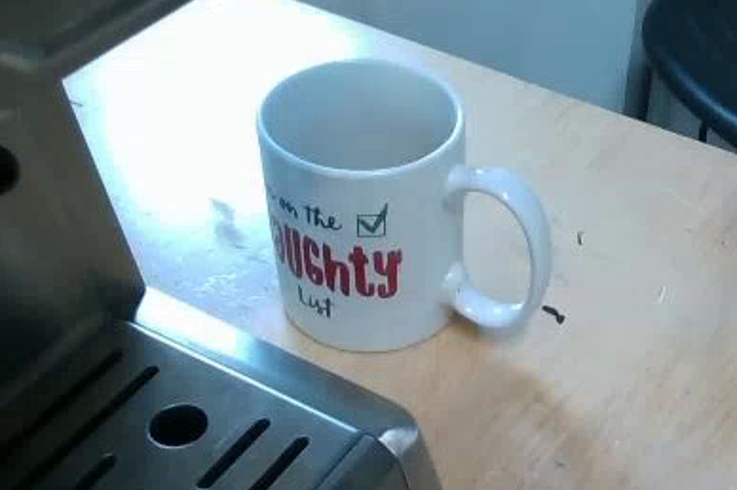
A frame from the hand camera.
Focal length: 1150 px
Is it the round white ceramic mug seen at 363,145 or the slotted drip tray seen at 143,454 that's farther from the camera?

The round white ceramic mug

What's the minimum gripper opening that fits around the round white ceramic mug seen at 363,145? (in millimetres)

100 millimetres

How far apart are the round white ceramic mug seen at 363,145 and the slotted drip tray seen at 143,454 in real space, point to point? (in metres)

0.183 metres

